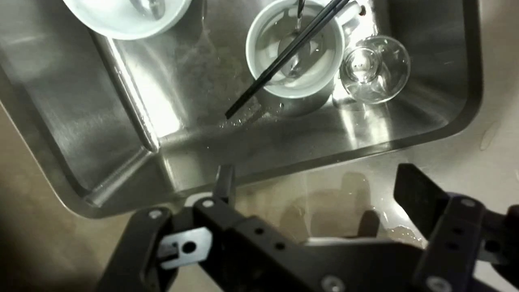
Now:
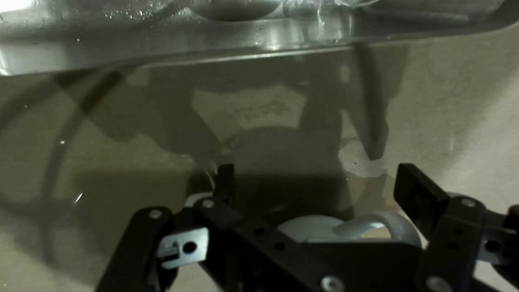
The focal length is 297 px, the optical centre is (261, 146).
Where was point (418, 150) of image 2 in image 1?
hidden
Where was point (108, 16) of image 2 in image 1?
[221, 126]
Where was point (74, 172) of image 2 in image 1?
hidden
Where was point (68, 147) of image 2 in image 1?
hidden
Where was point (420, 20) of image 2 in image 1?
[421, 115]
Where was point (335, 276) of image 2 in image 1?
on the gripper
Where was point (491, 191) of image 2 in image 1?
hidden
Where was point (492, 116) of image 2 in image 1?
[469, 186]
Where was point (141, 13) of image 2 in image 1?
[239, 120]
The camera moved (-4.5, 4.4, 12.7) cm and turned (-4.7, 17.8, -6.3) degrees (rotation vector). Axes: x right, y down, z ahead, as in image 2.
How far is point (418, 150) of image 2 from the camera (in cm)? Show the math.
Match in image 1: hidden, so can't triangulate
Estimated depth ≈ 17.5 cm
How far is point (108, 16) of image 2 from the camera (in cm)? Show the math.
Match in image 1: (221, 126)
Lens distortion: small
Corrected for the turn = (221, 126) rotated by (4.7, -17.8, 6.3) degrees = (123, 88)
Disparity in y = 88 - 16 = 72 px
Pixels from centre = 88 - 146 = -58 px
Depth = (focal length · move down - pixels from centre · move ahead) / disparity = (297 · 4.4 - (-58) · 12.7) / 72 = (1306.8 - (-736.6)) / 72 = 2043.4 / 72 = 28.4 cm
